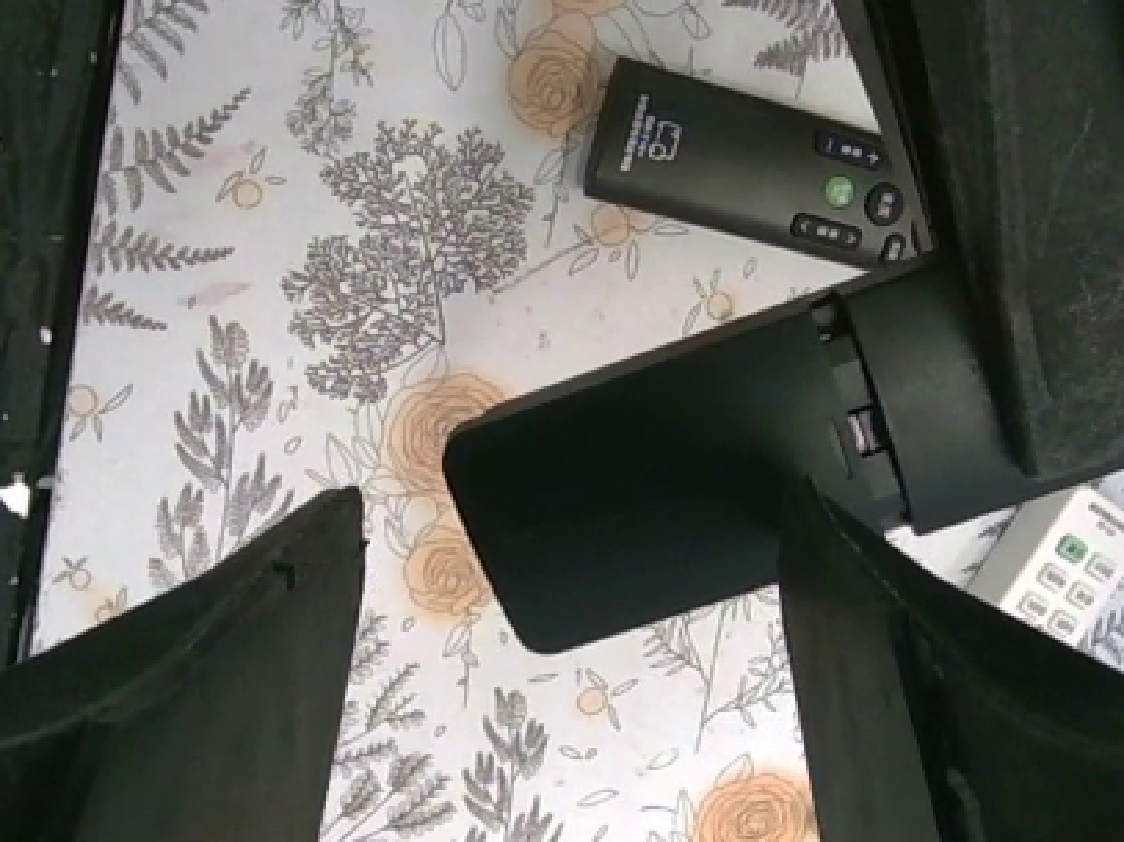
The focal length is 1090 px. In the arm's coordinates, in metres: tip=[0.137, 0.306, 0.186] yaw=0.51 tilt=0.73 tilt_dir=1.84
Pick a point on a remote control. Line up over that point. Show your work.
Remote control: at (686, 150)
Spot straight below the gripper: (569, 507)
Error right in the image ≈ 0.063 m
Error up in the image ≈ 0.054 m
Image right, in the arm's axes = (cos(yaw), sin(yaw)) = (cos(0.51), sin(0.51)) = (0.873, 0.488)
Image up, in the arm's axes = (-sin(yaw), cos(yaw)) = (-0.488, 0.873)
Move = error right * image right + error up * image up = 0.063 * (0.873, 0.488) + 0.054 * (-0.488, 0.873) = (0.029, 0.078) m
Goal = tip + move = (0.137, 0.306) + (0.029, 0.078) = (0.166, 0.384) m
Distance to move = sqrt(0.029^2 + 0.078^2) = 0.083 m
Lined up before moving (within 0.02 m)? 0.083 >= 0.02, so no
